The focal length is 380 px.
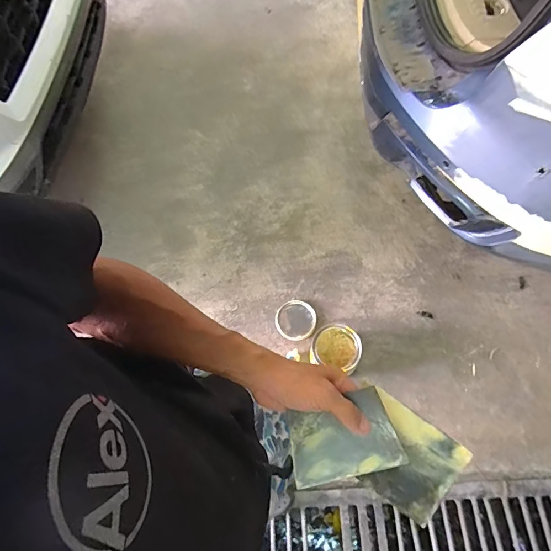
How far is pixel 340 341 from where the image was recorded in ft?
4.416

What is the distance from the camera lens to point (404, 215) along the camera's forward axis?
5.217 ft

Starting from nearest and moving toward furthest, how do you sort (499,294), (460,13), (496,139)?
(496,139) → (460,13) → (499,294)

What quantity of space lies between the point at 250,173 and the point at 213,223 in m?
0.274

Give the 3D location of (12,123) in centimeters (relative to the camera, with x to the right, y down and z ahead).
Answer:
(-77.7, -45.0, 113.2)

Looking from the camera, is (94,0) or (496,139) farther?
(94,0)

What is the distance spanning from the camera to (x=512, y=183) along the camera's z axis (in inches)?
28.51

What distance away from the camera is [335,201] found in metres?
1.608

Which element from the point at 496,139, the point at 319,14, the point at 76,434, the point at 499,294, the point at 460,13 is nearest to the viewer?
the point at 76,434

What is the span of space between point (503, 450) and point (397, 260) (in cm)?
73.5

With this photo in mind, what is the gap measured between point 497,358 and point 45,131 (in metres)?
1.708

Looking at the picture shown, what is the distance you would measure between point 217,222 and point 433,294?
0.896 m

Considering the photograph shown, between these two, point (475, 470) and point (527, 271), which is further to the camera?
point (527, 271)

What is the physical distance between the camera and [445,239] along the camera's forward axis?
154.6 cm

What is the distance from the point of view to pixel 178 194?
160.1 centimetres

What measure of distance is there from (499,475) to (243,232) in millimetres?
1241

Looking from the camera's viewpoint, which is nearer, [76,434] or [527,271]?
[76,434]

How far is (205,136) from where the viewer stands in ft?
5.603

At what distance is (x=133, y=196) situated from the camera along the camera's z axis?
157.9cm

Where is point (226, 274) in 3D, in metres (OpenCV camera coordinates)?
(-0.196, -0.003, 1.518)

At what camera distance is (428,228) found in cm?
155.0

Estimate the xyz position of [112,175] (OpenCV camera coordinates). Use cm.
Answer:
(-69.2, -42.5, 162.1)

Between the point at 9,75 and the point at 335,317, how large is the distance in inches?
51.34
